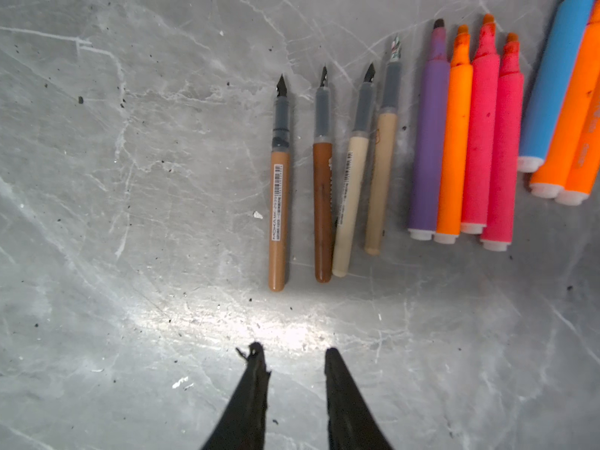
Judging from the image, how far is the pens @ (x=455, y=136) from pixel (x=324, y=324)?
Looks like 0.132 m.

Need depth of the pens @ (x=455, y=136) from the camera.
That's 0.147 m.

Does pixel (x=303, y=133) sit beyond the 0.4 m mark from the camera?
No

Guess how far pixel (x=324, y=324) is from the lens.
0.166 m.

Can you tell how far pixel (x=529, y=234) is from the camera?
It's about 0.167 m away.

